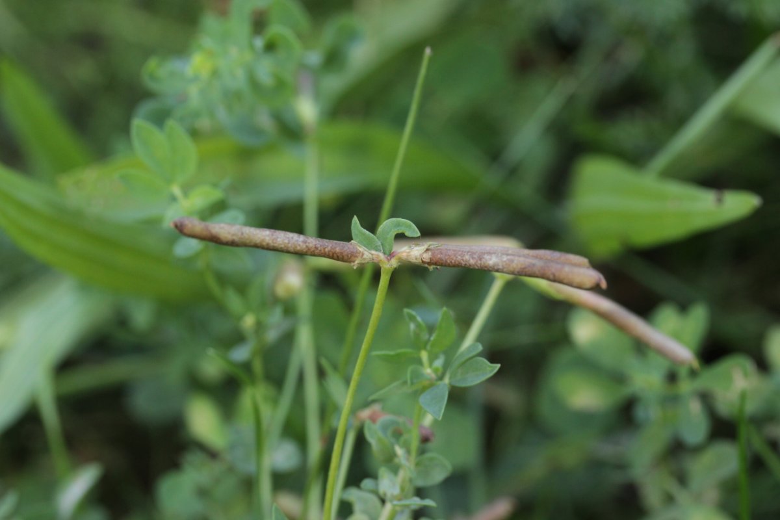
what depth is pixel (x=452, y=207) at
0.24 m
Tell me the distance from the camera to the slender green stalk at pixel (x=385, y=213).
0.16 m
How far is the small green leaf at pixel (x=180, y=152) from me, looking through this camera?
0.15 m
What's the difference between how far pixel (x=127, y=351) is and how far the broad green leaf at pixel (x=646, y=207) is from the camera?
0.04 m
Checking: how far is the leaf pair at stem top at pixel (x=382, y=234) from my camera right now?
0.12 m
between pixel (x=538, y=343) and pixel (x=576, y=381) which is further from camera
pixel (x=538, y=343)
